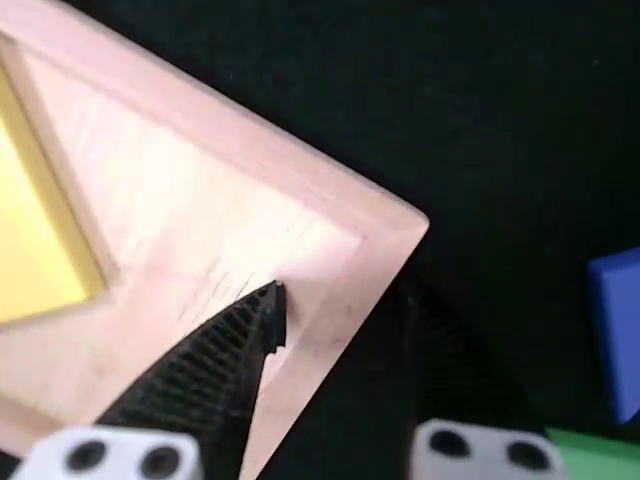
Does the spot at (x=275, y=242) fall at a range of less than 200mm from the camera? Write 1 for yes and 0 for no.
1
Measure how far the spot at (x=526, y=189) and the spot at (x=302, y=320) are from each other. (in millimetres) Just the number.
66
Quick one: depth of the spot at (x=598, y=419)? (in millimetres) Just the number.
132
Check whether the distance from the camera to the spot at (x=27, y=355) exceeds 280mm. Write 1 for yes and 0 for no.
0
Along the viewing direction, how far away is the spot at (x=210, y=170)? (in millimetres) Just the number.
110
Please give distance of the spot at (x=27, y=355) from the spot at (x=598, y=419). (in millimetres) Just the number.
165
How far into the scene is the spot at (x=302, y=320), counting from the camera? (in millimetres) Just the number.
124
The spot at (x=526, y=189) — depth? (in millimetres) Just the number.
109
